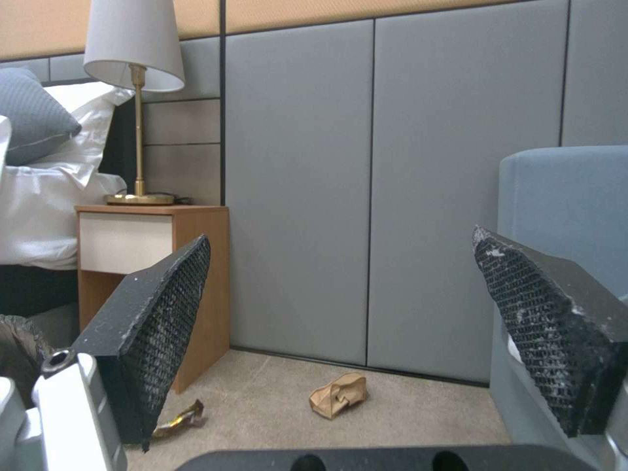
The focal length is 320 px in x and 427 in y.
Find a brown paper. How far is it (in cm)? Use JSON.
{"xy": [345, 391], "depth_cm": 96.6}
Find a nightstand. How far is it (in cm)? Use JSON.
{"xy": [123, 239], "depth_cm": 88.5}
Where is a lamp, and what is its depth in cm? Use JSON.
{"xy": [131, 48], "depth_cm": 87.8}
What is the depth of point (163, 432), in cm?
81.4
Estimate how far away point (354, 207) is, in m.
0.962
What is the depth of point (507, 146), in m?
0.795
